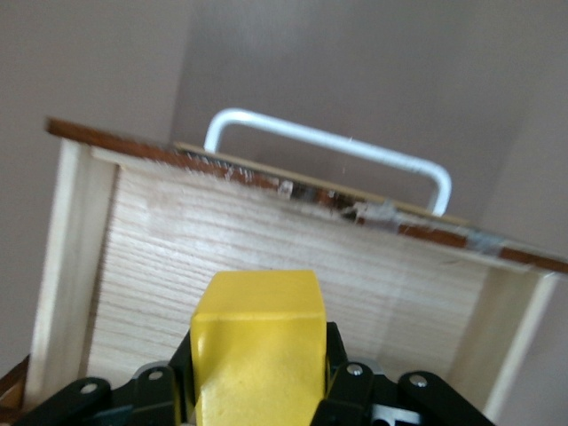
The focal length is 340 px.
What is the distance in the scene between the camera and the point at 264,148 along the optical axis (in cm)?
35.8

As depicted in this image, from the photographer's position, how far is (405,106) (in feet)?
1.135

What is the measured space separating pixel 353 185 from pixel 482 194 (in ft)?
0.457

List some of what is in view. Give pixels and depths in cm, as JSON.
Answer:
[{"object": "block", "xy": [257, 351], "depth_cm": 11.9}]

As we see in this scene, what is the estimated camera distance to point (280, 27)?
0.329m

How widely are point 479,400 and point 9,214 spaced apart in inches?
19.28

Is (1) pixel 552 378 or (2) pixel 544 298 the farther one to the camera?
(1) pixel 552 378

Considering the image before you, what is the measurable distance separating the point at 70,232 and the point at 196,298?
4.06 inches

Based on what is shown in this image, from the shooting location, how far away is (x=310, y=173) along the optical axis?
1.193 feet

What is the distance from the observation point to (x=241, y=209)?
261 mm

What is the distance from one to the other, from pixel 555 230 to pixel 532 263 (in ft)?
0.781

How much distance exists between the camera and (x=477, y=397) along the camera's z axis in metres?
0.266

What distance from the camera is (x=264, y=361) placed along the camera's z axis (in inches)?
4.73

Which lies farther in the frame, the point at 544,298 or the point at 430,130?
the point at 430,130

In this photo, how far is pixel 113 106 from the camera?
349 millimetres

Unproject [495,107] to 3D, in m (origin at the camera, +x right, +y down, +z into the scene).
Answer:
(0.212, -0.108, 0.345)

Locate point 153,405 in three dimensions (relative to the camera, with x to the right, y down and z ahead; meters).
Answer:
(-0.036, 0.052, 0.093)

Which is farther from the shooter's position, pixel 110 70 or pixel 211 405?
pixel 110 70
